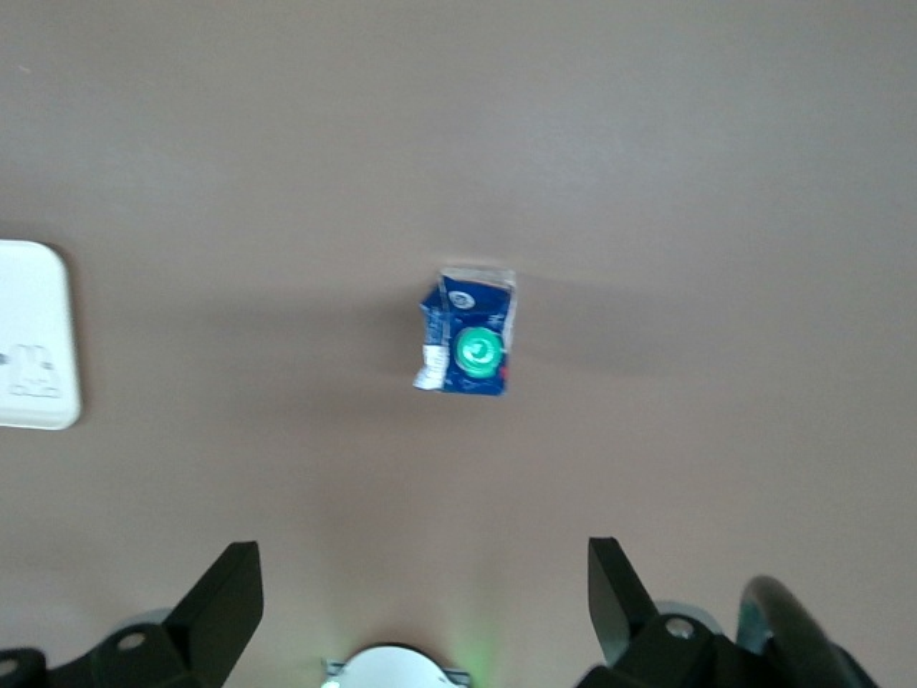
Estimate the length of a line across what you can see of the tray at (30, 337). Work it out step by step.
Physical span ≈ 22.2 cm
Edges: (41, 244), (41, 429)
Span in the image = 429 - 244 = 185 px
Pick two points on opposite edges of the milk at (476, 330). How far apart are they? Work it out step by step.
Physical span ≈ 6.4 cm
Edges: (426, 327), (511, 333)
Span in the image = √((511 - 426)² + (333 - 327)²) = 85 px
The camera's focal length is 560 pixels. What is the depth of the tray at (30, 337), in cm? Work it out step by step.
Distance = focal length × physical span / span in the image = 560 × 22.2 / 185 = 67.2 cm
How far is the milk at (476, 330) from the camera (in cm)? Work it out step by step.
Distance = focal length × physical span / span in the image = 560 × 6.4 / 85 = 42.2 cm
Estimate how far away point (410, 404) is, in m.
0.623
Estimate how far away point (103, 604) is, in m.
0.720
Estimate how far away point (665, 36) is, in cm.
52.0
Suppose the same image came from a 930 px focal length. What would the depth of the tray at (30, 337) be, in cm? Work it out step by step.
Distance = focal length × physical span / span in the image = 930 × 22.2 / 185 = 111.6 cm
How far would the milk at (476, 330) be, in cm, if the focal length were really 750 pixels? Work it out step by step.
Distance = focal length × physical span / span in the image = 750 × 6.4 / 85 = 56.5 cm
